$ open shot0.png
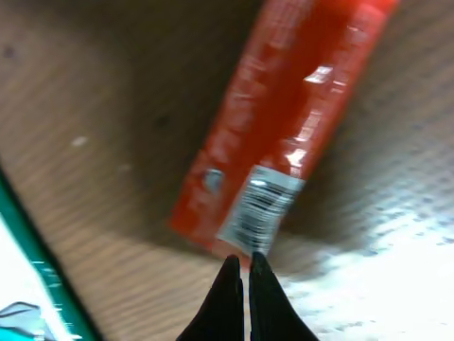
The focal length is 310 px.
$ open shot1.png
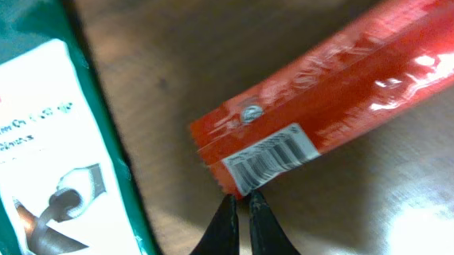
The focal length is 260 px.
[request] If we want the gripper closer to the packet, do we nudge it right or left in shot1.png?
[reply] right
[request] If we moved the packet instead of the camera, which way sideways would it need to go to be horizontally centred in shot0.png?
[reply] left
